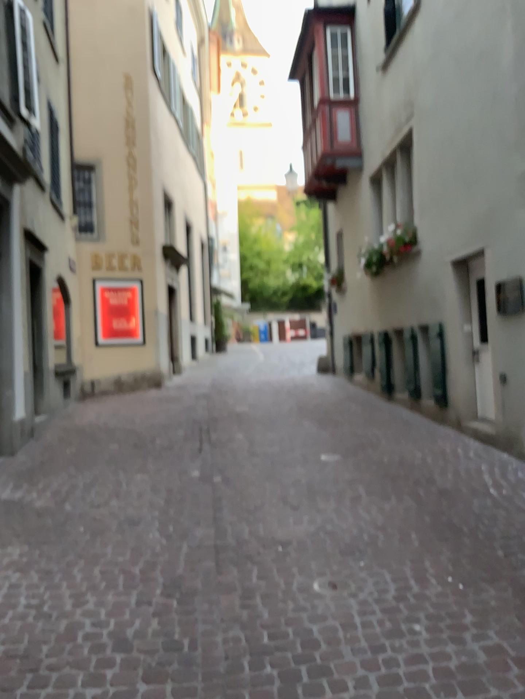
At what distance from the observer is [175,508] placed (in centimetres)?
437

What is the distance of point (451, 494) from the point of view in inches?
171

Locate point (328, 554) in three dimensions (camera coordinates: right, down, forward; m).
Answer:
(0.38, 1.22, 3.47)

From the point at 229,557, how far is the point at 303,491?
1253 mm

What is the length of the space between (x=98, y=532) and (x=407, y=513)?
208 cm

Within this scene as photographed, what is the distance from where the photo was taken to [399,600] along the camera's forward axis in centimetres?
286

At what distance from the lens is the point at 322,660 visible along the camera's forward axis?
2428 mm

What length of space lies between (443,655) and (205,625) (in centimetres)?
106

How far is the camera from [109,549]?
3635mm

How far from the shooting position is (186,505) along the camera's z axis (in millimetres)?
4430

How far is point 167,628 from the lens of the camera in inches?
107

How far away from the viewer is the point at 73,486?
482 cm

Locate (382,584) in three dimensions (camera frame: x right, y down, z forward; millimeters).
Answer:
(615, 1223, 3043)

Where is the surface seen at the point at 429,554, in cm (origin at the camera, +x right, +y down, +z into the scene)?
(95, 119, 338)

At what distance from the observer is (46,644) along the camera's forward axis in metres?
2.58
